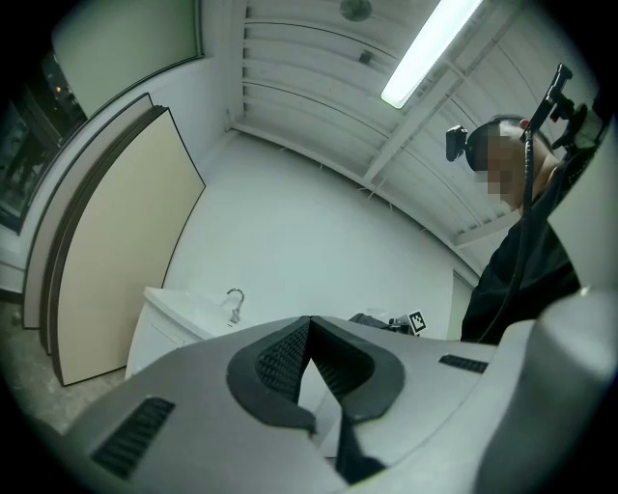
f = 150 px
Please estimate how far the spot at column 193, row 268 lies from the faucet at column 236, row 314.
A) 58.9 cm
B) 39.2 cm
C) 88.5 cm
A
If I'm looking through this camera, how far away is the faucet at column 236, row 314?
A) 103.9 cm
B) 186.0 cm
A
Camera-to-spot at column 437, row 318 range?
A) 154.7 cm
B) 104.8 cm
A
Which is closer to where the photo was taken from, the spot at column 257, row 187 or the spot at column 193, row 268?
A) the spot at column 257, row 187
B) the spot at column 193, row 268
B
Please estimate how far the spot at column 204, row 268 lies from the spot at column 257, row 187.
A) 100.3 cm
B) 59.7 cm
A
So how far away from us is the spot at column 254, row 320 in this picture?
A) 113.2 cm
B) 175.7 cm
A
How far is the spot at column 323, row 309 located from the spot at column 254, row 320?
A) 63.0 cm
B) 37.5 cm
A
